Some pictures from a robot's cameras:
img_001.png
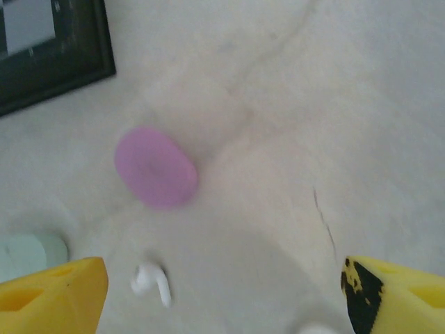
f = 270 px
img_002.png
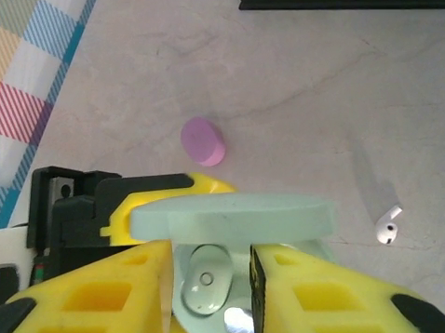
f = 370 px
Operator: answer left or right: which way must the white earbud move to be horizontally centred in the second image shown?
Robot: left
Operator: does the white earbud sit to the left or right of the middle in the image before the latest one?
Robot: left
